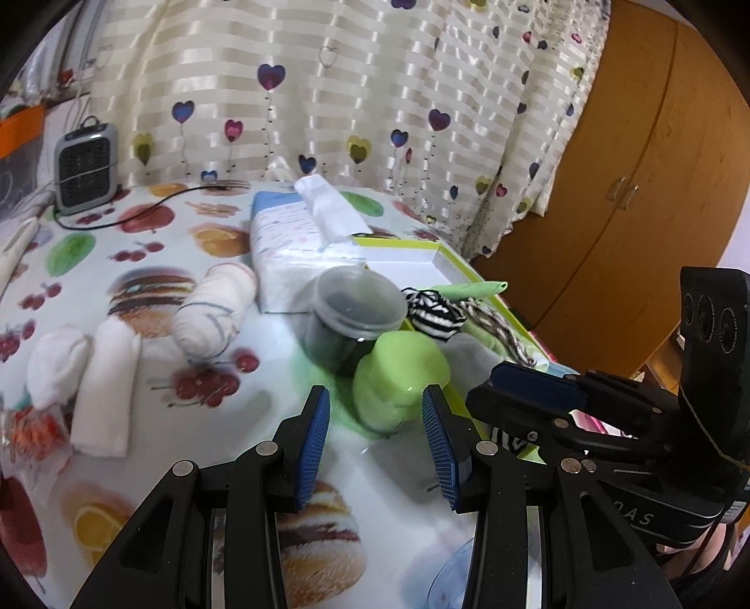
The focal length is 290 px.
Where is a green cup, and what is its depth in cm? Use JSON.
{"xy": [399, 382], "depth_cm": 16.1}
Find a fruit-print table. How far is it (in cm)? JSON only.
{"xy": [155, 281], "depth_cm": 22.0}
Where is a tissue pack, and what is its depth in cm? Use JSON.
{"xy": [300, 239], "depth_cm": 21.8}
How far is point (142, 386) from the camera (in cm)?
15.1
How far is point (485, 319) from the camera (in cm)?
27.1
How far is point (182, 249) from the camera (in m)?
0.264
